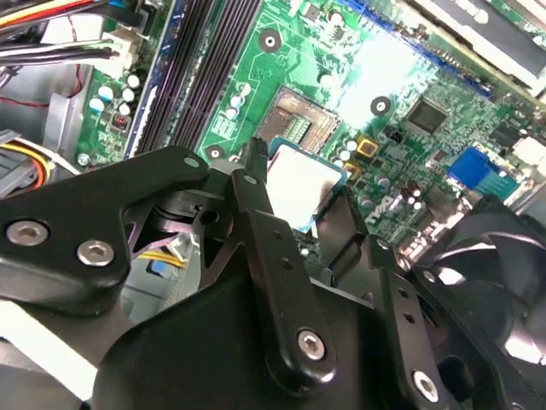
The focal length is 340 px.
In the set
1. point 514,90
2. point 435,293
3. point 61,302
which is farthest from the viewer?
point 514,90

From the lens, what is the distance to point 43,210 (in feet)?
0.220

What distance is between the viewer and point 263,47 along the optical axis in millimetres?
184

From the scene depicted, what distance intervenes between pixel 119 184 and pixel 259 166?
56mm

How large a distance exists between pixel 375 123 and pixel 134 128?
140 mm

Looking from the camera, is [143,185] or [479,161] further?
[479,161]

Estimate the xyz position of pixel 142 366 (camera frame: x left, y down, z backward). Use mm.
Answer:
(21, 26, -53)

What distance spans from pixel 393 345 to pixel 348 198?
0.079 m

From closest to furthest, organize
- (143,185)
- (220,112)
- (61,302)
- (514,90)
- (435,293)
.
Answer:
(61,302) → (143,185) → (435,293) → (514,90) → (220,112)

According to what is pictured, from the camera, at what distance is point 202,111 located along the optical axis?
0.651 feet

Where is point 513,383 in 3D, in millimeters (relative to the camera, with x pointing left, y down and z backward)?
(-62, 46, -85)

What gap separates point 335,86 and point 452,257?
0.390 feet

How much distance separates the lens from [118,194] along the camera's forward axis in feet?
0.263

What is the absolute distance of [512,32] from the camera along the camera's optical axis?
11.7 cm

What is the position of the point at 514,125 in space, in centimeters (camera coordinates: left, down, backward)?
(-15.2, -4.9, -20.9)

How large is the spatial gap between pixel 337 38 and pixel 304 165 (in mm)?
85

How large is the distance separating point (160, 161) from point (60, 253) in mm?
44

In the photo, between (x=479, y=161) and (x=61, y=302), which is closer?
(x=61, y=302)

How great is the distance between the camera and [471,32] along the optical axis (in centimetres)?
11.6

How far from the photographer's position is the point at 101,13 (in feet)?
0.448

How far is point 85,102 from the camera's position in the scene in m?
0.205

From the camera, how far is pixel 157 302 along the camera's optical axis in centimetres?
30.1

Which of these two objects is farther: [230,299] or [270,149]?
[270,149]
